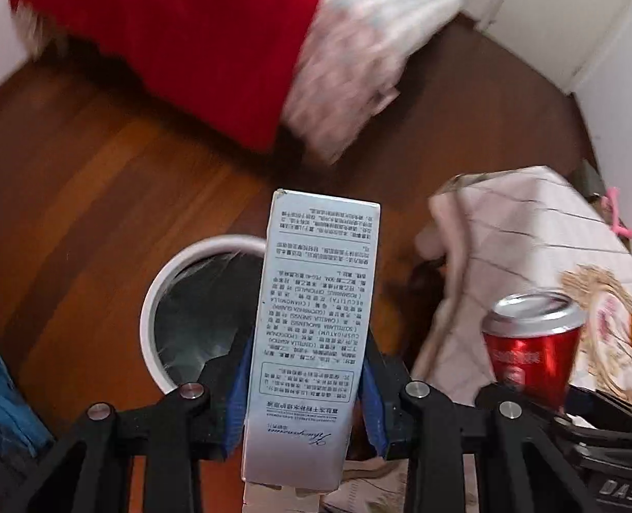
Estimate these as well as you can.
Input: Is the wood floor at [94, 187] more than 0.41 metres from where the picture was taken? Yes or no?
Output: yes
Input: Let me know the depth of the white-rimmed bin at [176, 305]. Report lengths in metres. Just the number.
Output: 0.412
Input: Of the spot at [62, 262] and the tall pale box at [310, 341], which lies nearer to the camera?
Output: tall pale box at [310, 341]
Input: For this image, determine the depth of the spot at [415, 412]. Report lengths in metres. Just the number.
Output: 0.071
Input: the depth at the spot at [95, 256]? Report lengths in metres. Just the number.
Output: 0.610
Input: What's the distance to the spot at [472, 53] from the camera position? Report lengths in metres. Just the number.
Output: 1.425
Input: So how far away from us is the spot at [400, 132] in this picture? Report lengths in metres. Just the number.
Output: 0.953
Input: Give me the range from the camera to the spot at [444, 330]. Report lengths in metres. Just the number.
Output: 0.425
